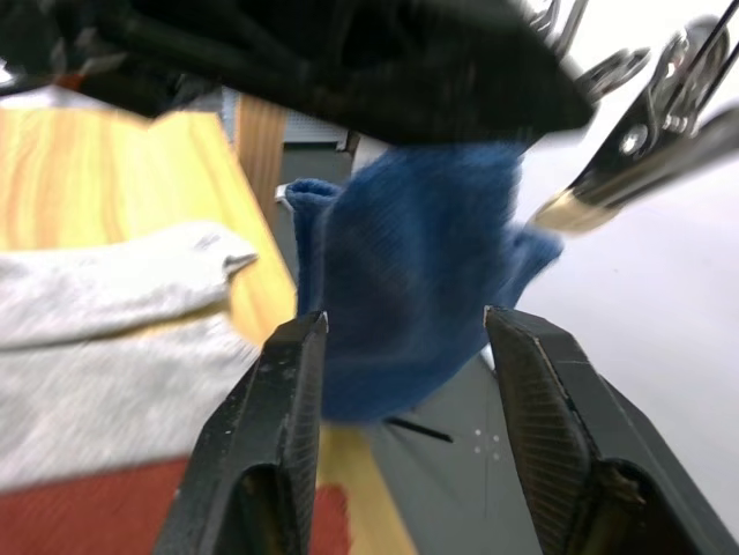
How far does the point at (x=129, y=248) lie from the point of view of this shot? 0.319 m
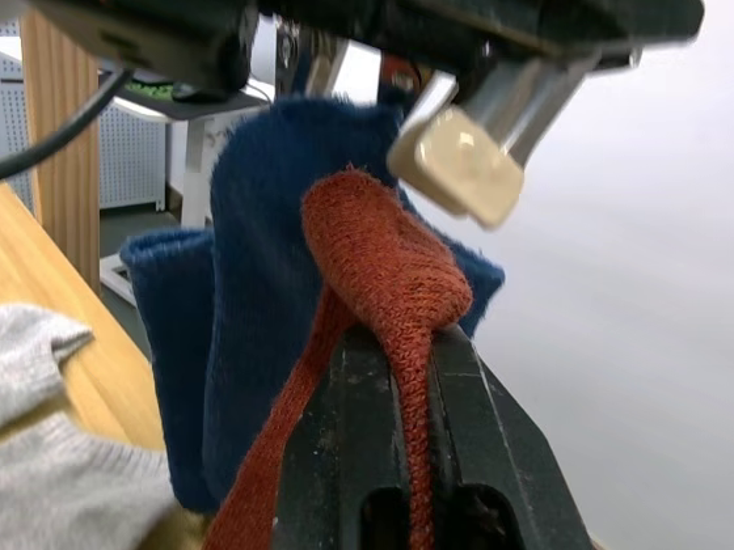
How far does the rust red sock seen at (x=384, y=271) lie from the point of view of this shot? 0.084 m
